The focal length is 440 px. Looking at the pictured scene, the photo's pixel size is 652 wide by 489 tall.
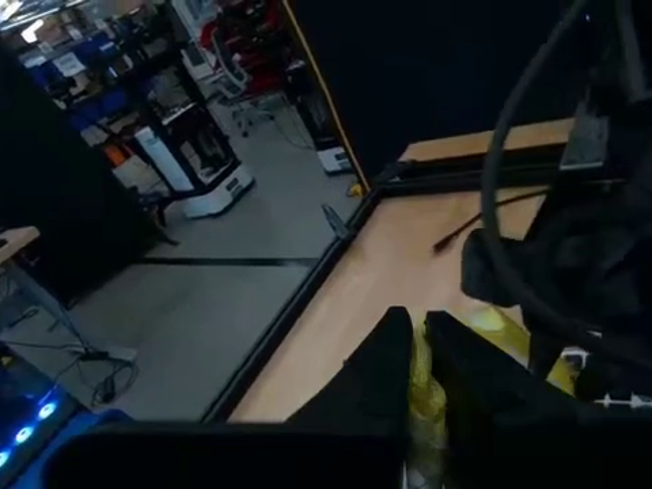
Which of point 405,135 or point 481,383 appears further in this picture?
point 405,135

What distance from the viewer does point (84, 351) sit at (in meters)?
2.513

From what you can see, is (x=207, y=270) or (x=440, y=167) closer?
(x=440, y=167)

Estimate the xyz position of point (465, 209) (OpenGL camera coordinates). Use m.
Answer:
(0.198, 0.049, -0.609)

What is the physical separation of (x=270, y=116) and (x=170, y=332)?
10.902 ft

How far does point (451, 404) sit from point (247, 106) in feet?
17.458

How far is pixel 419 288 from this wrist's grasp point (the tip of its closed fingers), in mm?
429

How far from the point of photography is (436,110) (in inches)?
53.63

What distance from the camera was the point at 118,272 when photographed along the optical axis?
11.490 ft

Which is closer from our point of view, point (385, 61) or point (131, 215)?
point (385, 61)

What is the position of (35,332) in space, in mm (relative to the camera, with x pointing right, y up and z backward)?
(-1533, -467, -2461)

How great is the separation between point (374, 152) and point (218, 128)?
244.9 cm

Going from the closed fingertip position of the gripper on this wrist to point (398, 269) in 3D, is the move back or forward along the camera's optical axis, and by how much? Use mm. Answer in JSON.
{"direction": "forward", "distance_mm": 464}

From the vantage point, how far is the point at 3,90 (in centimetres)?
282.8

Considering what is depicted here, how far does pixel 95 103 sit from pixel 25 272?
1586 millimetres

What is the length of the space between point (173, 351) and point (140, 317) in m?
0.592

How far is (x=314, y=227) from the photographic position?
2761mm

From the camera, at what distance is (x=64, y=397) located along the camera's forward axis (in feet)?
7.345

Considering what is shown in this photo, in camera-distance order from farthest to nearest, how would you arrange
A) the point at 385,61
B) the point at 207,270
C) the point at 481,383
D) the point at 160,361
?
the point at 207,270, the point at 160,361, the point at 385,61, the point at 481,383

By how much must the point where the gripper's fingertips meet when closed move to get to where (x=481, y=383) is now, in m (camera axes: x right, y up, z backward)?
(0.003, -0.001, 0.045)

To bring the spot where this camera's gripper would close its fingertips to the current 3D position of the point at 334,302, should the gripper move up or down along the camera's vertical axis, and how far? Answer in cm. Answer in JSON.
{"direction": "down", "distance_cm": 5.6}

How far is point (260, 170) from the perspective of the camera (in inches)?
160.72

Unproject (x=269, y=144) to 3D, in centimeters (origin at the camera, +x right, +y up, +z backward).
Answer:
(-56.3, 101.6, -456.3)

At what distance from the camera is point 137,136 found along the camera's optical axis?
3.475 meters

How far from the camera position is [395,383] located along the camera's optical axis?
0.213 ft

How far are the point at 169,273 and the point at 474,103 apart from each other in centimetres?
246.8

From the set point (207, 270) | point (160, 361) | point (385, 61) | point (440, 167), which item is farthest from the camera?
point (207, 270)
